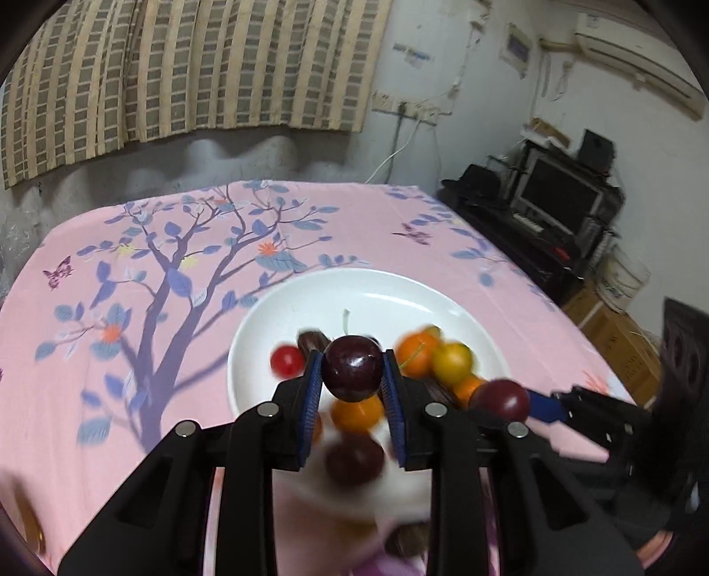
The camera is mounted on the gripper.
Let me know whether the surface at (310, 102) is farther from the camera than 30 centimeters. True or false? True.
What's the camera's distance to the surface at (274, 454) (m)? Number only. 0.064
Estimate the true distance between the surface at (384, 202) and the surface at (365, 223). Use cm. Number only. 11.9
